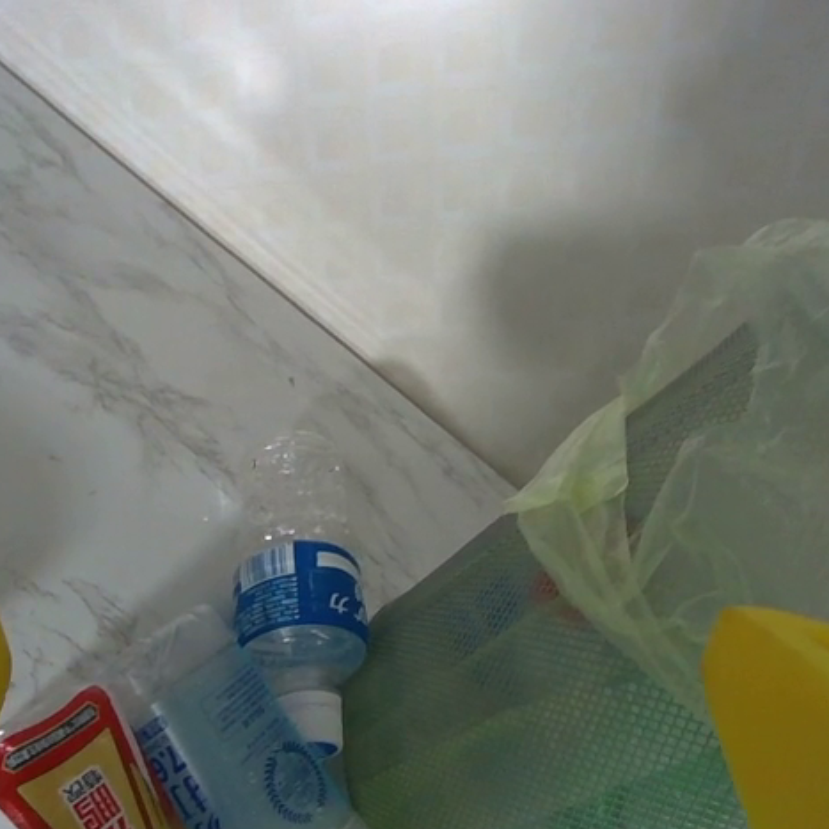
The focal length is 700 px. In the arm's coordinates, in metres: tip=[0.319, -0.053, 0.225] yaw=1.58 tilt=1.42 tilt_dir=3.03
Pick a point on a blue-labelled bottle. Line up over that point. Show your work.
Blue-labelled bottle: at (300, 595)
Spot straight below the gripper: below the image
Error right in the image ≈ 0.093 m
Error up in the image ≈ 0.134 m
Image right, in the arm's axes = (cos(yaw), sin(yaw)) = (cos(1.58), sin(1.58)) = (-0.009, 1.000)
Image up, in the arm's axes = (-sin(yaw), cos(yaw)) = (-1.000, -0.009)
Move = error right · image right + error up · image up = 0.093 · (-0.009, 1.000) + 0.134 · (-1.000, -0.009) = (-0.135, 0.092) m
New position = tip + move = (0.319, -0.053) + (-0.135, 0.092) = (0.184, 0.039) m
Length of the move = √((-0.135)² + 0.092²) = 0.163 m
Lined up already (within 0.02 m)? 0.163 ≥ 0.02, so no
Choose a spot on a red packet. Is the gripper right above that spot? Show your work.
Red packet: at (66, 781)
Spot straight below the gripper: below the image
Error right in the image ≈ 0.016 m
Error up in the image ≈ 0.033 m
Image right, in the arm's axes = (cos(yaw), sin(yaw)) = (cos(1.58), sin(1.58)) = (-0.009, 1.000)
Image up, in the arm's axes = (-sin(yaw), cos(yaw)) = (-1.000, -0.009)
Move = error right · image right + error up · image up = 0.016 · (-0.009, 1.000) + 0.033 · (-1.000, -0.009) = (-0.033, 0.016) m
New position = tip + move = (0.319, -0.053) + (-0.033, 0.016) = (0.286, -0.037) m
Length of the move = √((-0.033)² + 0.016²) = 0.037 m
Lined up (within 0.02 m)? 0.037 ≥ 0.02, so no
